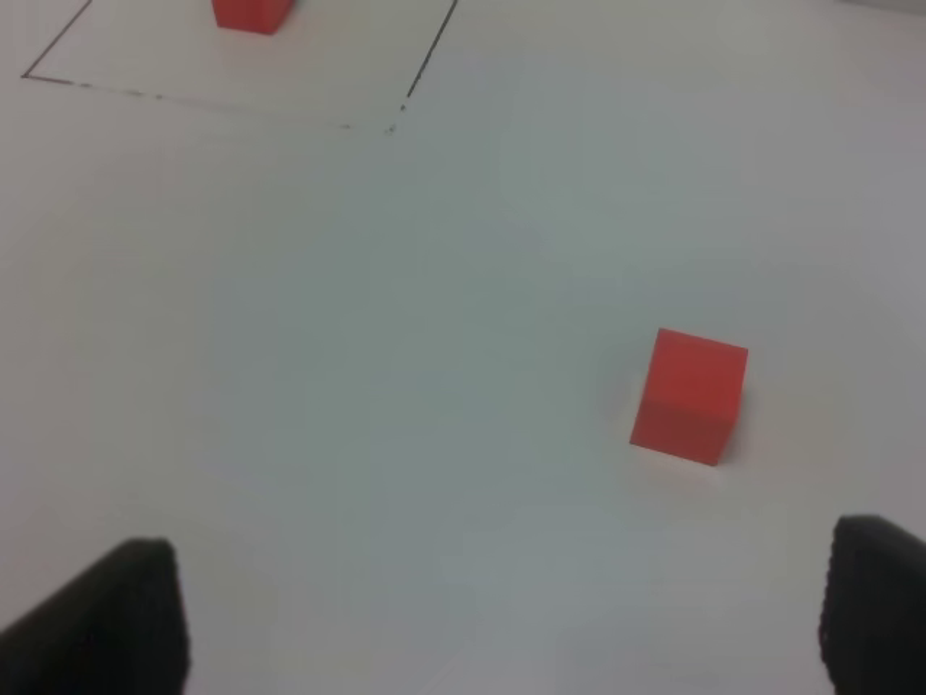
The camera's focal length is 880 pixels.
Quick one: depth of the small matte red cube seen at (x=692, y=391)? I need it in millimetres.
Maybe 388 mm.
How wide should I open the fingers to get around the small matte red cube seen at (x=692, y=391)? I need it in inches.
1.6 in
